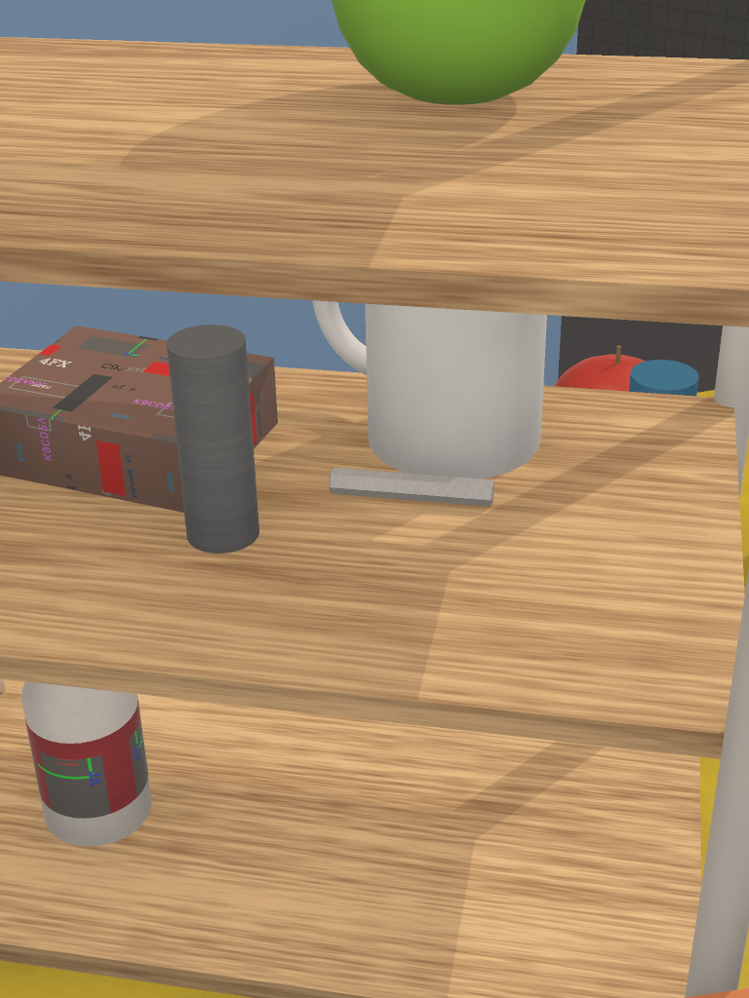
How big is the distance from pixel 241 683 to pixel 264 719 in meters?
0.19

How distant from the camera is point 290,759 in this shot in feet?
1.92

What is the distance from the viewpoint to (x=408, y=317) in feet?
1.60

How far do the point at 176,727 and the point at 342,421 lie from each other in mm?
156

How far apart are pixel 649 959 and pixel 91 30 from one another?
77.3 cm

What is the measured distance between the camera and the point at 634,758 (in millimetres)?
582

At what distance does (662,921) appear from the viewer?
1.672 ft

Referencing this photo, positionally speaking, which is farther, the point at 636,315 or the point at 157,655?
the point at 157,655

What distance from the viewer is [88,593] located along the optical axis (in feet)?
1.51

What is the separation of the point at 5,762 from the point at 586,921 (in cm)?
24.7

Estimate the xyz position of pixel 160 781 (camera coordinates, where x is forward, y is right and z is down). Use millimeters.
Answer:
(576, -87, 115)

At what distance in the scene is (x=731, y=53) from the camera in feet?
12.19

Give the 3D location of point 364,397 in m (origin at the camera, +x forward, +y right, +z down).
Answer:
(0.572, -0.004, -0.041)

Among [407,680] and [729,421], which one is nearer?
[407,680]

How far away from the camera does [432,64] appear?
0.42 metres

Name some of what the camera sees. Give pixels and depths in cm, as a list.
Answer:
- cylinder [214, 437]: 45.3 cm
- box [106, 417]: 49.8 cm

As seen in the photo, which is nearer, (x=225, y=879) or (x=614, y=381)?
(x=225, y=879)

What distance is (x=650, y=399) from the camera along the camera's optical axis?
566 mm
